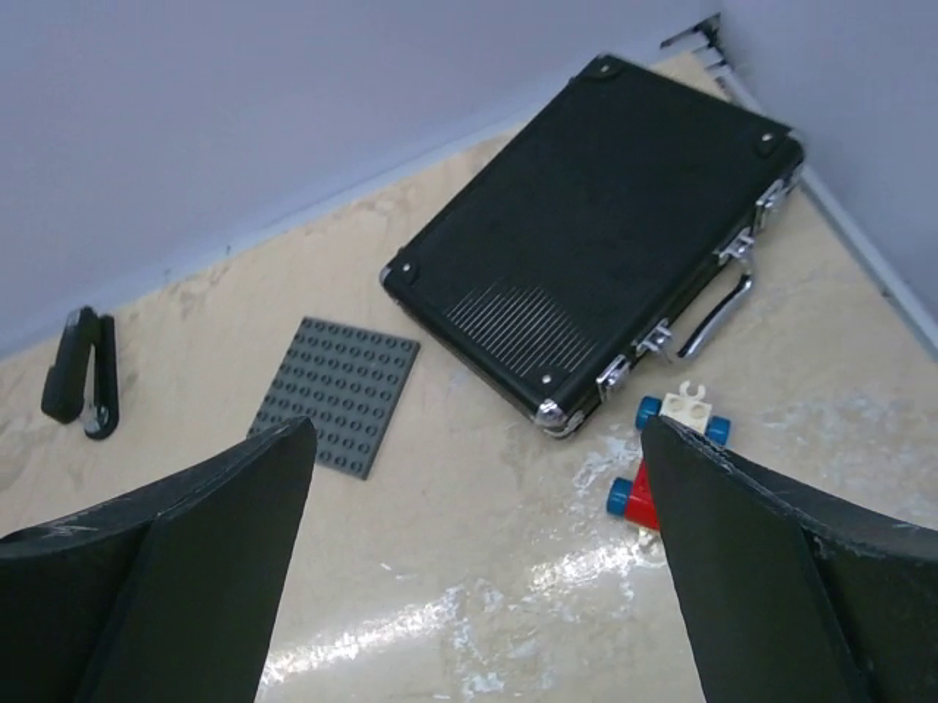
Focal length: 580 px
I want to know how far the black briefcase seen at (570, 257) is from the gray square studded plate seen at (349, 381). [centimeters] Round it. 22
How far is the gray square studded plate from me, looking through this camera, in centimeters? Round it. 51
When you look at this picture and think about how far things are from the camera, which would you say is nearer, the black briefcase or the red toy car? red toy car
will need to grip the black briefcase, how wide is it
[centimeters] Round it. 29
